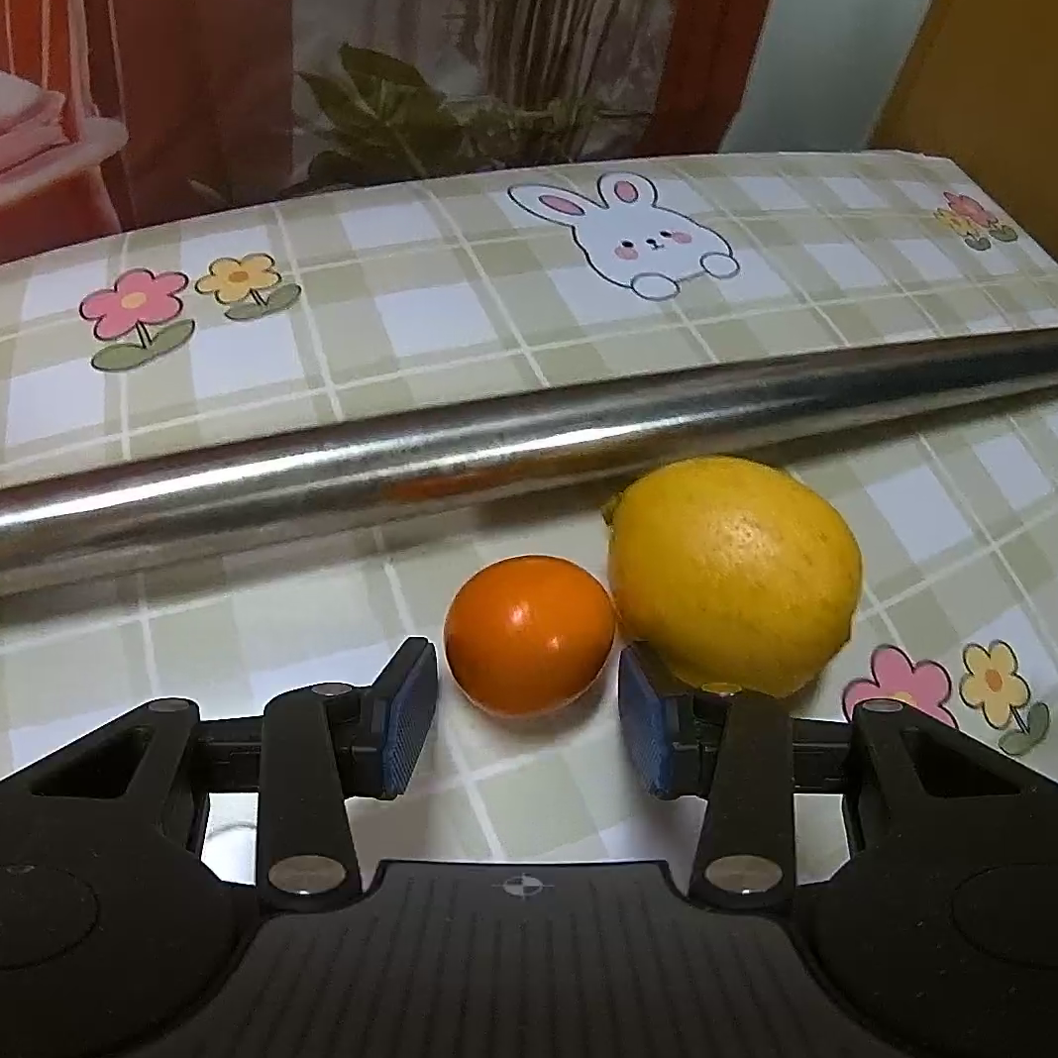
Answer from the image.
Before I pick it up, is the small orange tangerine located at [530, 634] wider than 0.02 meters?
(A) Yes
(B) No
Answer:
A
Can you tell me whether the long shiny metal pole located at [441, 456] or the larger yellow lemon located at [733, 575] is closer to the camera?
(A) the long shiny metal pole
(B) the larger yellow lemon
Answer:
B
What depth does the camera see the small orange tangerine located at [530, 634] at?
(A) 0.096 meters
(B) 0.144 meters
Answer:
B
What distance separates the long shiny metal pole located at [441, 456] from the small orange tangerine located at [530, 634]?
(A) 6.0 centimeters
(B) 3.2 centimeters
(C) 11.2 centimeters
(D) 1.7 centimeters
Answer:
A
